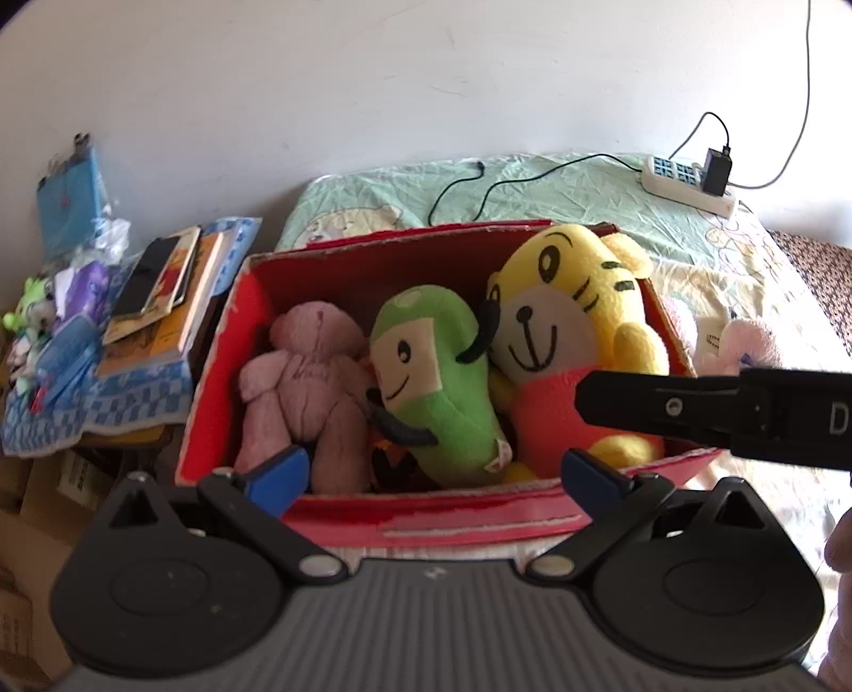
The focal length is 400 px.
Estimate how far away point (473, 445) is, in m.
0.209
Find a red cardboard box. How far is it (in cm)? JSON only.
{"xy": [356, 274], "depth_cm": 29.6}
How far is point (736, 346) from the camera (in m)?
0.282
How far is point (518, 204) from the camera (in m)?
0.513
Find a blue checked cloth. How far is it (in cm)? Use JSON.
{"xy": [149, 397], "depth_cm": 38.0}
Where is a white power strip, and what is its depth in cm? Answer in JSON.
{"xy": [666, 179], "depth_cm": 49.0}
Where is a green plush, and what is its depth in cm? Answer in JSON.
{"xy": [430, 342], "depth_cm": 22.4}
